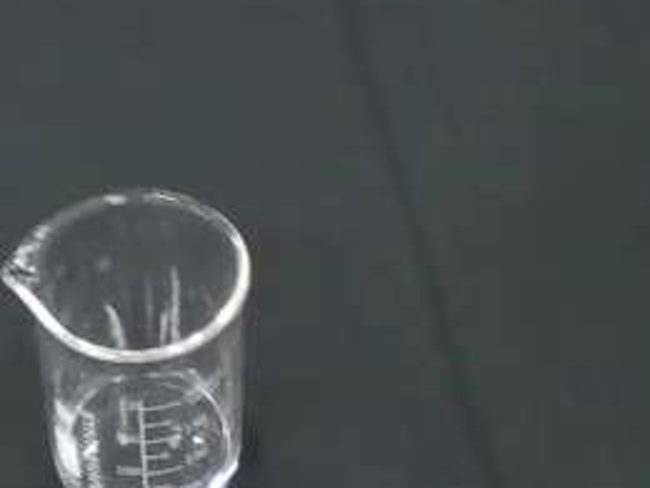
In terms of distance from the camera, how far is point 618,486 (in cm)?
53.0

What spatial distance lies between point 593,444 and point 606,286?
0.07m

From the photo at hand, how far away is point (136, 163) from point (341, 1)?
0.450ft

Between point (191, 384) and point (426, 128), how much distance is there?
0.704ft

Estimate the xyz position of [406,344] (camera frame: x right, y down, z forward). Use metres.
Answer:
(0.029, 0.036, 0.564)

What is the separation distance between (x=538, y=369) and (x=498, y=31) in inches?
7.28

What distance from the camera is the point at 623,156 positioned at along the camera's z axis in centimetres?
63.5

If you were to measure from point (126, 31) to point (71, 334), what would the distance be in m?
0.22

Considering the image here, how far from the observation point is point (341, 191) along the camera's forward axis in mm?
613

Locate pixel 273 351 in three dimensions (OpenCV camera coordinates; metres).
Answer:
(-0.019, 0.039, 0.558)

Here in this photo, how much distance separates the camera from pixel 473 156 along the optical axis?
630 millimetres

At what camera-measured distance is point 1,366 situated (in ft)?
1.79

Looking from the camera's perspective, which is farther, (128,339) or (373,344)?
(373,344)

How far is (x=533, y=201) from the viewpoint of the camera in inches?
24.25

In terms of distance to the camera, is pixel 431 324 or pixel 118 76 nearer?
pixel 431 324

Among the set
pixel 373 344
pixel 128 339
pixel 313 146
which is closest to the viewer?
pixel 128 339

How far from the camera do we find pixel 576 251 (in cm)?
59.9

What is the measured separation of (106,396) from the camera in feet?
1.51

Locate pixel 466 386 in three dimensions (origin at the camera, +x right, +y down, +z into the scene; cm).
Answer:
(5.0, 5.0, 55.4)

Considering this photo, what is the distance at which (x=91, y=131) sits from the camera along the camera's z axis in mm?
626

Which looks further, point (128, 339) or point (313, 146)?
point (313, 146)

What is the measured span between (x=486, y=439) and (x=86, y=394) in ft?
0.49

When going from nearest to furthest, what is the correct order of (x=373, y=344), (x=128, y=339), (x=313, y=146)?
(x=128, y=339) → (x=373, y=344) → (x=313, y=146)
